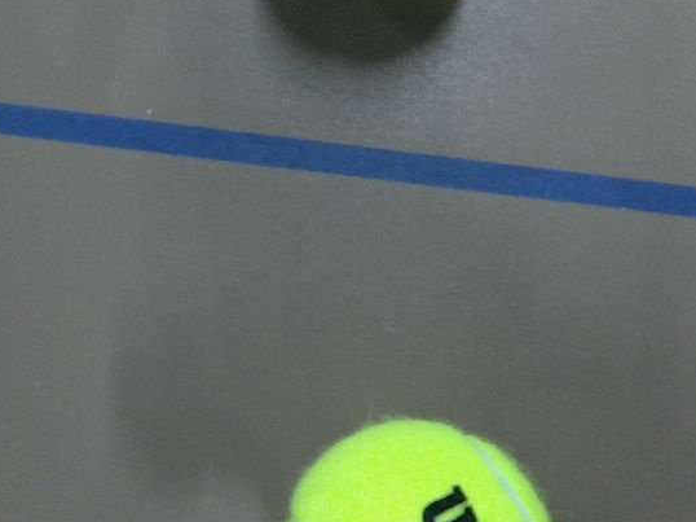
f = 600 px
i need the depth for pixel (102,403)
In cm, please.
About 18.3 centimeters from the camera.
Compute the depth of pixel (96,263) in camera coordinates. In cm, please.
I'd estimate 18.7 centimeters.
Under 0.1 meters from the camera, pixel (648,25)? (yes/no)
no
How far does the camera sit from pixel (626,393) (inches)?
It's 7.3 inches away.
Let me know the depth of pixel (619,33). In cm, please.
Somewhere near 19.6 centimeters.
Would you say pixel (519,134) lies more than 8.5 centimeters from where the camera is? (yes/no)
yes
